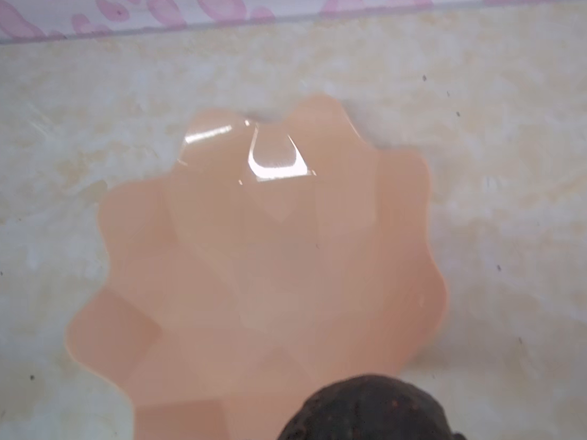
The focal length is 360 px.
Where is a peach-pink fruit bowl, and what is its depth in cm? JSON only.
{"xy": [273, 290], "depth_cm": 28.7}
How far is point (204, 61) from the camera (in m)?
0.410
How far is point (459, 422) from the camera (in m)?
0.241
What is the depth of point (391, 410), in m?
0.072
